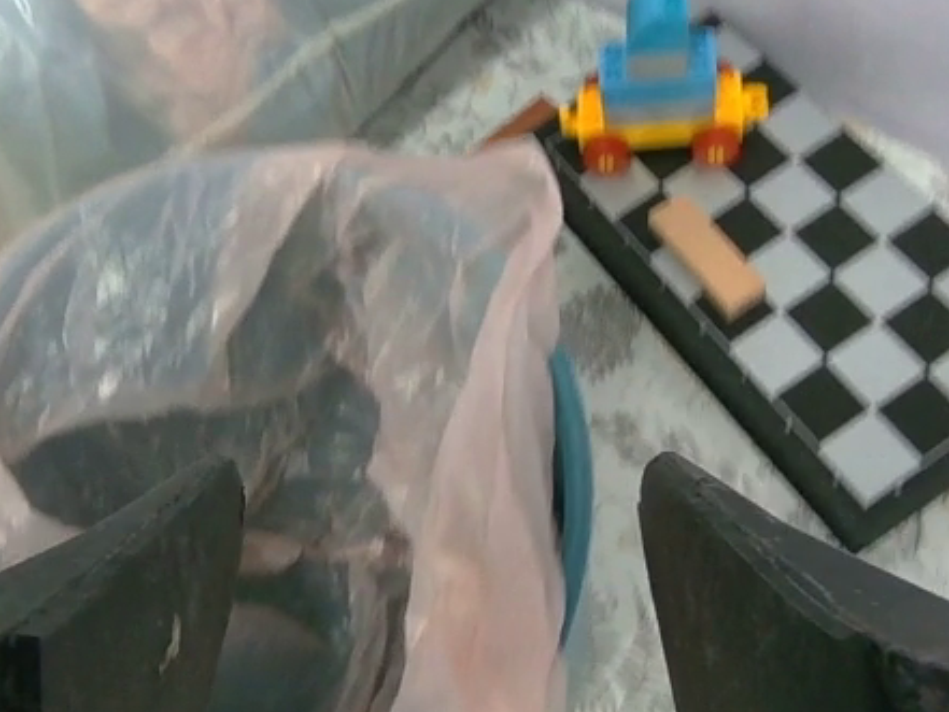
Query: Along the tool's pointing axis, how far past the tip is the bag at (x=274, y=310), in metres? Answer in a sentence.
Result: The axial distance from the jaws to the bag at (x=274, y=310) is 0.158 meters.
Query: Before grasping the wooden block at (x=681, y=224), should you move the gripper right? Yes or no?
Result: Yes.
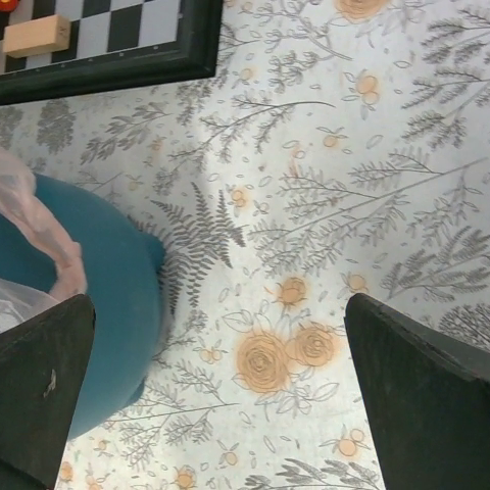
Query: Along the tool's pointing axis, how far past the tip is the checkered board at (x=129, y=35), in metres? Answer in a sentence.
Result: The axial distance from the jaws to the checkered board is 0.276 meters.
Query: Before grasping the checkered board, should you move the gripper right? Yes or no?
Result: No.
